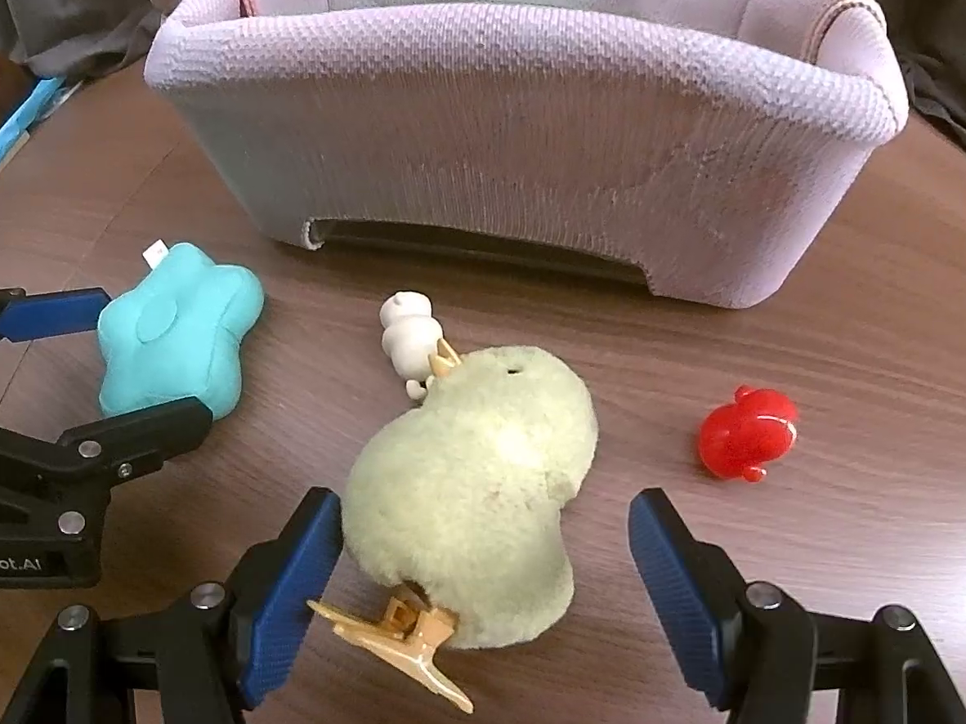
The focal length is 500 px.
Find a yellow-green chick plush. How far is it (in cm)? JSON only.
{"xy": [477, 481], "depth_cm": 9.8}
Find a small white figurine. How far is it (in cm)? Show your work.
Location: (412, 338)
Edge pixels: (387, 355), (442, 330)
Size in the image = sqrt((442 - 387)^2 + (355 - 330)^2) = 60 px
Actual size ≈ 1.9 cm
Distance = focal length * actual size / size in the image = 500 * 1.9 / 60 = 15.8 cm
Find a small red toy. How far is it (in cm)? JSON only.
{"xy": [747, 432], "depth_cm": 11.9}
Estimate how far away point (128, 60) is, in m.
0.386
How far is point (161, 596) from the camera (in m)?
0.129
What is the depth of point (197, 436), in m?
0.141
